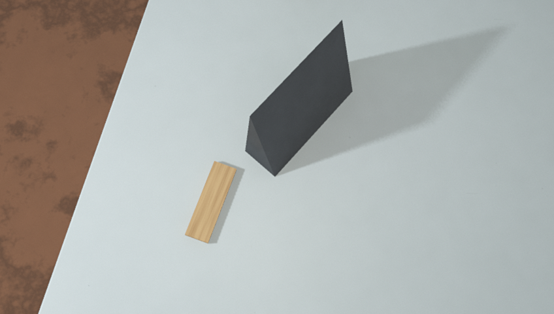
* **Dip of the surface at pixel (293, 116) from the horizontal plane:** 69°
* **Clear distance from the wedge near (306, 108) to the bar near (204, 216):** 24 mm
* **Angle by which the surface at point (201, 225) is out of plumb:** 90°
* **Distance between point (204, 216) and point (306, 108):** 163 mm
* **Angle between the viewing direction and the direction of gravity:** 17°
